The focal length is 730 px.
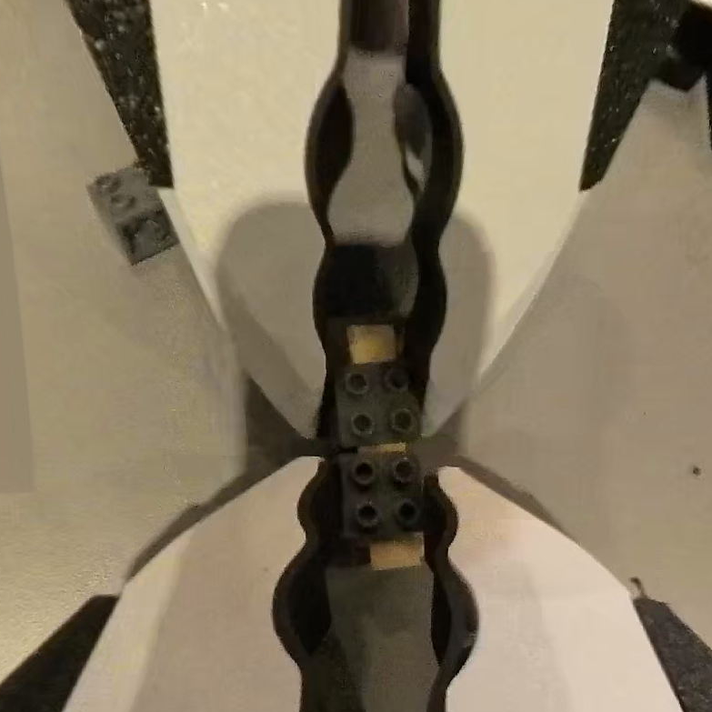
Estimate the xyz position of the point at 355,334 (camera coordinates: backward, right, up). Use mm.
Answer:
(-148, 0, 2)

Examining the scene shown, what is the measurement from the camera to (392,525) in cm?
13.6

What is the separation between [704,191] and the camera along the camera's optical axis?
0.20 metres

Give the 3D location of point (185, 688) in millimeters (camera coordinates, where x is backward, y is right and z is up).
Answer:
(-75, -19, -37)

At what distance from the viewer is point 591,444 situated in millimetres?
171

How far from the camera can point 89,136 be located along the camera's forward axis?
0.564 feet

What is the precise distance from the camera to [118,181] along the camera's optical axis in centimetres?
16.4

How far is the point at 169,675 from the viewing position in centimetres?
7.7

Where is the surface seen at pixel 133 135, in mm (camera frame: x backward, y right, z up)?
(-120, -33, 30)

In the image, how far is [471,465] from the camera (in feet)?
0.54

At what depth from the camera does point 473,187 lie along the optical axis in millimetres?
129

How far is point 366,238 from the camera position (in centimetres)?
17.6
